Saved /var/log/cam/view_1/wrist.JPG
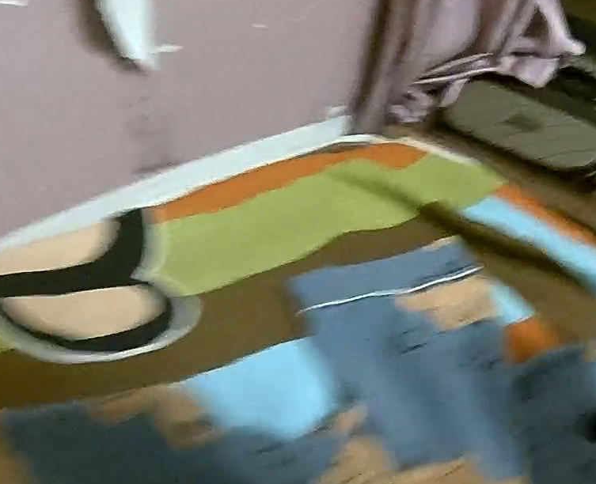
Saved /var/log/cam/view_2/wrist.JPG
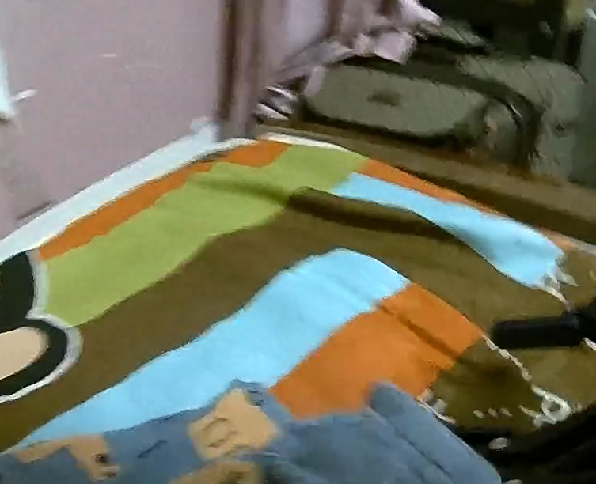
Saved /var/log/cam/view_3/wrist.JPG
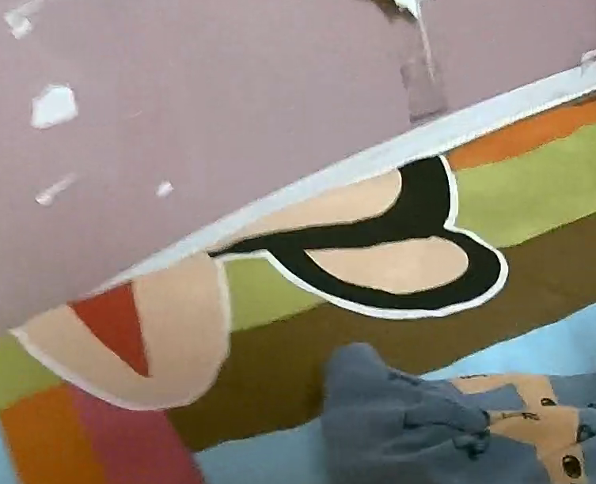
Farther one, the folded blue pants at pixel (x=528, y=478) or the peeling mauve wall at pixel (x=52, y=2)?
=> The peeling mauve wall
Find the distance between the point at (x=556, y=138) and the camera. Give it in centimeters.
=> 42.2 centimetres
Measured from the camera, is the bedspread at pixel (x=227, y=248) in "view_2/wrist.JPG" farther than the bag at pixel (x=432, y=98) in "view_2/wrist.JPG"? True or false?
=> False
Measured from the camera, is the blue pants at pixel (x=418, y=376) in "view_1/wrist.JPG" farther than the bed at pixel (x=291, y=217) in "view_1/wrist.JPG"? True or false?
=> False
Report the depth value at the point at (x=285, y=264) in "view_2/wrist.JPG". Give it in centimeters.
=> 42.8 centimetres
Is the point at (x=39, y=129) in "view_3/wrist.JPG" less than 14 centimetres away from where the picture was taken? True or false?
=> False
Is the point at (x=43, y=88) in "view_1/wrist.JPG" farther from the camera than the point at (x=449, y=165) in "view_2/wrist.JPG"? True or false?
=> False
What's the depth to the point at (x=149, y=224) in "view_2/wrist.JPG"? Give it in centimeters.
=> 46.8 centimetres
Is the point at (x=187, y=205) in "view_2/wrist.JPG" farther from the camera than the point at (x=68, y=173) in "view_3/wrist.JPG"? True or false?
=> True
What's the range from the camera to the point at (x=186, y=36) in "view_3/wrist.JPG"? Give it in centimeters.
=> 35.4 centimetres
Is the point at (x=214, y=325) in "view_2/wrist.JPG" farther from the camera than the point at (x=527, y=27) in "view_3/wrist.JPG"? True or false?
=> False
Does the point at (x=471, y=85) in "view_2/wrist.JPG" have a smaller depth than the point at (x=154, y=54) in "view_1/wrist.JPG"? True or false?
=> False
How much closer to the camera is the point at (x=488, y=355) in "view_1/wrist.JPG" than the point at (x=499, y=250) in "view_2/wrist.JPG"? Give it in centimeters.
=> 11.0 centimetres
